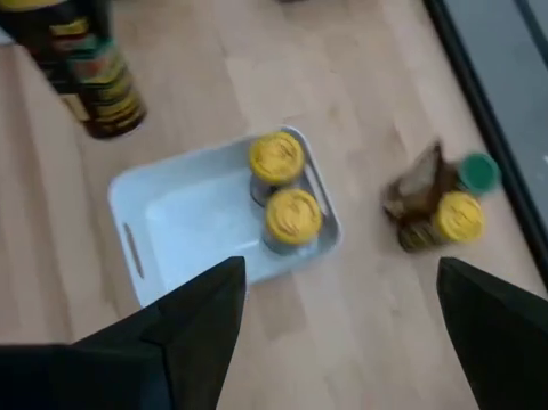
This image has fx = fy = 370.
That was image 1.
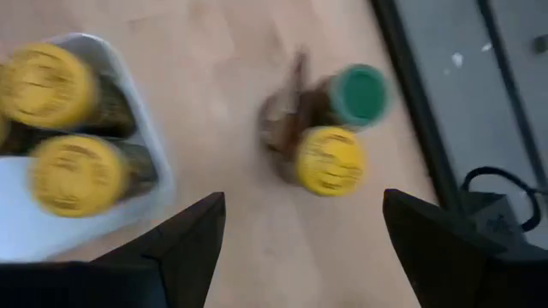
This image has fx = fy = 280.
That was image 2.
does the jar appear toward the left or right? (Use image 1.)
right

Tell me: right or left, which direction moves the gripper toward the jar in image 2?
left

